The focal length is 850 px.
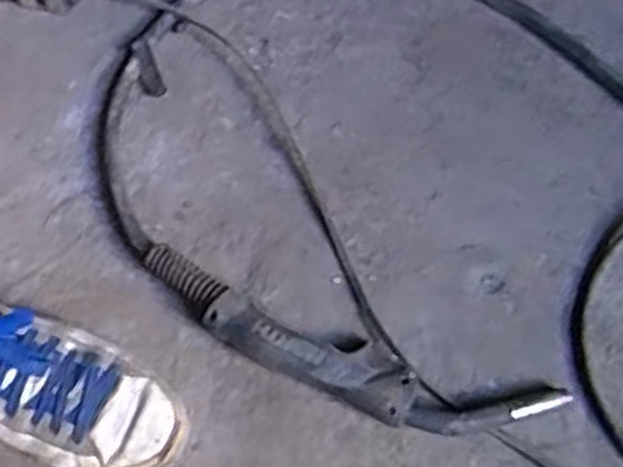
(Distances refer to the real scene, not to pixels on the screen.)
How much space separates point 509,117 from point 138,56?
1.242 feet

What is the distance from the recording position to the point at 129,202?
0.784 metres

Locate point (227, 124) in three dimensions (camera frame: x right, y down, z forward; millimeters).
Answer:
(-83, -107, 841)

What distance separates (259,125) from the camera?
0.835 metres

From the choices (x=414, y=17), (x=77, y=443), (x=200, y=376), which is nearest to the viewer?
(x=77, y=443)

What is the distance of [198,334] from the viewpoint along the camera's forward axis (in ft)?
2.406

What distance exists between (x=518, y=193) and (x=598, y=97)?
5.48 inches

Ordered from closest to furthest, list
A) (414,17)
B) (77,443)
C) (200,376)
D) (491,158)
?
(77,443), (200,376), (491,158), (414,17)

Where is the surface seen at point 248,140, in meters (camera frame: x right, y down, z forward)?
(-0.062, -0.091, 0.830)

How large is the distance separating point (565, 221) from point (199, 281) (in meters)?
0.334

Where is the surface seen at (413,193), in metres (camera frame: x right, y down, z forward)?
(0.095, -0.037, 0.789)

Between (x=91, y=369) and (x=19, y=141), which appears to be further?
(x=19, y=141)

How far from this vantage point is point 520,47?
86.5 centimetres

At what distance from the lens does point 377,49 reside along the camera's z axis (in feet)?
2.893

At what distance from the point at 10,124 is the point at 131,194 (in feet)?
0.530

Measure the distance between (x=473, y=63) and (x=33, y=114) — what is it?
1.467 feet

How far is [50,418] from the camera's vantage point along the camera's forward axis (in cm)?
64.5

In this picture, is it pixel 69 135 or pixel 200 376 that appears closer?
pixel 200 376

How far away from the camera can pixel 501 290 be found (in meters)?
0.742

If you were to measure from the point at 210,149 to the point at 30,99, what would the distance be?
8.11 inches

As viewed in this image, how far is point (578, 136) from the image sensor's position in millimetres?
813

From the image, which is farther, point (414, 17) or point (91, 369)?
point (414, 17)

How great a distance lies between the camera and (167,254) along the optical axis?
0.742 meters
